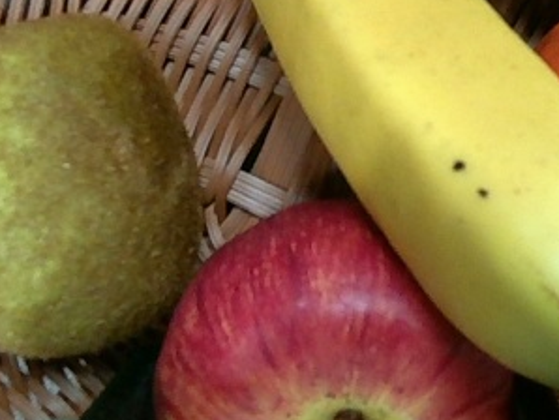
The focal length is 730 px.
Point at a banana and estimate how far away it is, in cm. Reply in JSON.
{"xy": [529, 227], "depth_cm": 9.9}
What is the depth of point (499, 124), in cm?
11.0
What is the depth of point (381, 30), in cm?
12.7
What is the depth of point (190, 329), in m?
0.126
